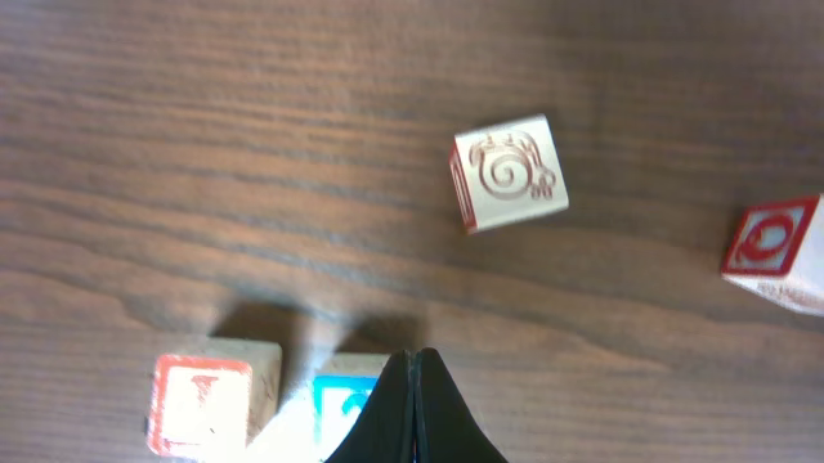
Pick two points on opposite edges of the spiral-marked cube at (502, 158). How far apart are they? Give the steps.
Real size ≈ 3.2 cm
Endpoints: (494, 124), (518, 220)
Size in the image = √((518 - 494)² + (220 - 124)²) = 99 px
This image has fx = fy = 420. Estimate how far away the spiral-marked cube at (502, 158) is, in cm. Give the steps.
Distance from the camera = focal length × real size / size in the image = 420 × 3.2 / 99 = 13.6 cm
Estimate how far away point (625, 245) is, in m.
0.16
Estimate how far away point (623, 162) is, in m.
0.16
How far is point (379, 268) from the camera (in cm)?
16.1
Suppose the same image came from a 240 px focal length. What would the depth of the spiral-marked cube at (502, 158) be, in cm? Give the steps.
Distance from the camera = focal length × real size / size in the image = 240 × 3.2 / 99 = 7.8 cm
